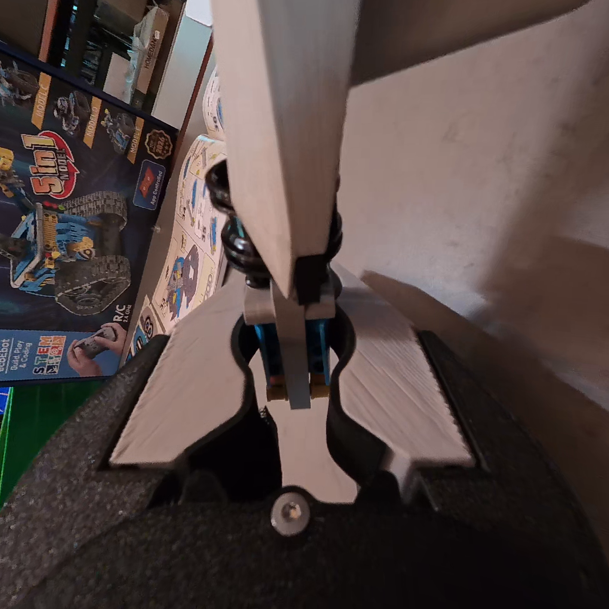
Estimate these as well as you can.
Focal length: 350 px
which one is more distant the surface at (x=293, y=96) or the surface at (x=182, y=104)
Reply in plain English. As for the surface at (x=293, y=96) and the surface at (x=182, y=104), the farther away is the surface at (x=182, y=104).
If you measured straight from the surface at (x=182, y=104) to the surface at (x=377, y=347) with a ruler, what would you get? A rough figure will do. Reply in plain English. From the surface at (x=182, y=104) to the surface at (x=377, y=347) it is 43 cm.
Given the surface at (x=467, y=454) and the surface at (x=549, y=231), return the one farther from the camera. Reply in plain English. Ranking the surface at (x=467, y=454) and the surface at (x=549, y=231) by depth, the farther comes out as the surface at (x=549, y=231).
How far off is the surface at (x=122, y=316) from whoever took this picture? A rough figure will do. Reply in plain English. The camera's distance to the surface at (x=122, y=316) comes out to 42 cm.
